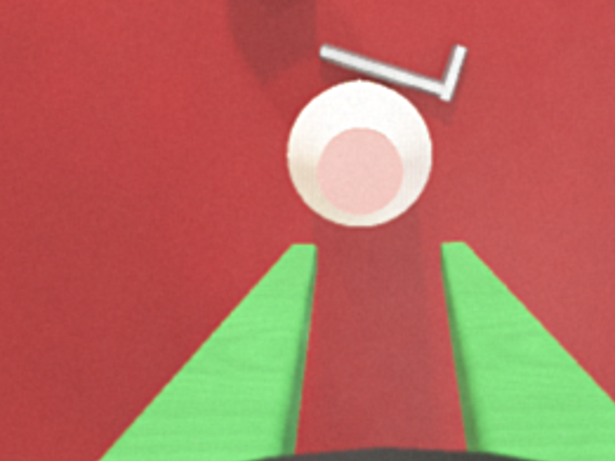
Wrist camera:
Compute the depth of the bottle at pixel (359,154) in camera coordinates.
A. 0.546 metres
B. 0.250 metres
B. 0.250 metres
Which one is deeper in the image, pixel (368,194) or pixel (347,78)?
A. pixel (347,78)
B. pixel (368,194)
A. pixel (347,78)
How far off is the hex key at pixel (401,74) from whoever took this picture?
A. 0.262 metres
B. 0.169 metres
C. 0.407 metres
C. 0.407 metres
